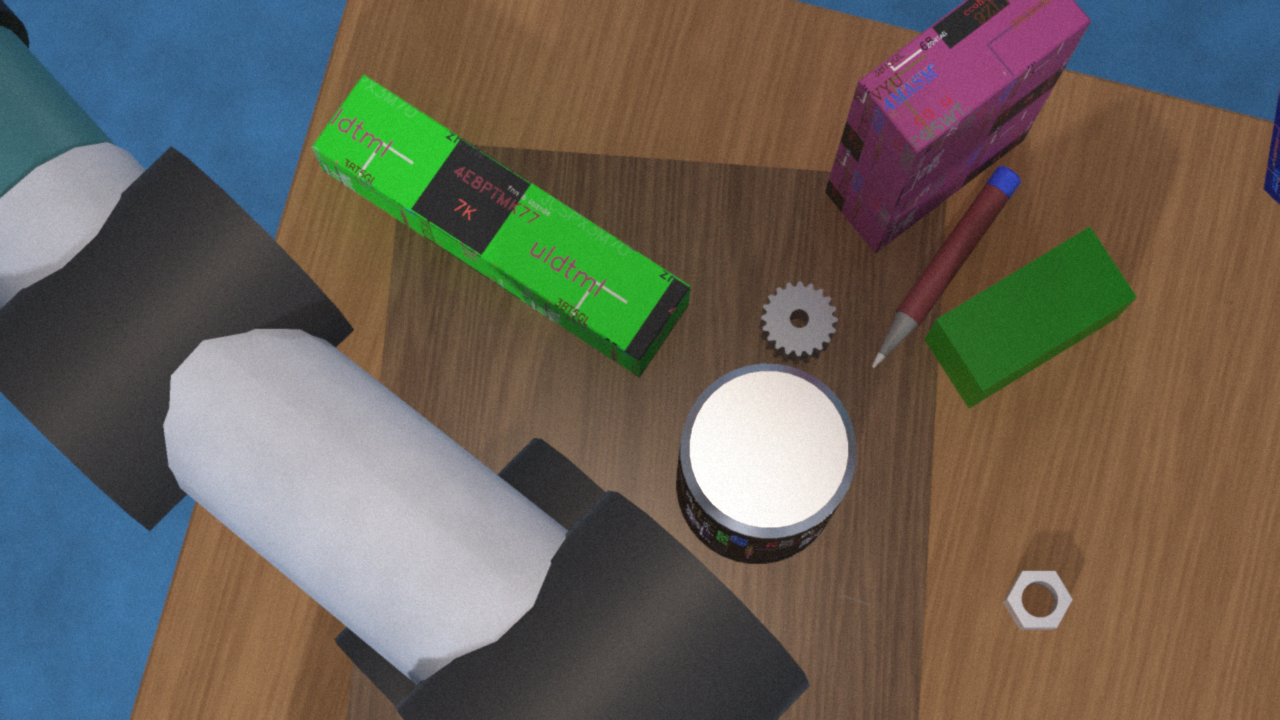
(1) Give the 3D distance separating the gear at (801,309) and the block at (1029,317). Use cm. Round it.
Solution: 10 cm
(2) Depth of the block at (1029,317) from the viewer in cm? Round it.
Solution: 109 cm
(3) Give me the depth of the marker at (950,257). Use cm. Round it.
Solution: 113 cm
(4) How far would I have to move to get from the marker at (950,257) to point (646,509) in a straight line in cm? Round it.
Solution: 18 cm
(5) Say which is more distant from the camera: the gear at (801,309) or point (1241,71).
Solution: Point (1241,71)
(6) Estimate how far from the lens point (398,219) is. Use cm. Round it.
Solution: 114 cm
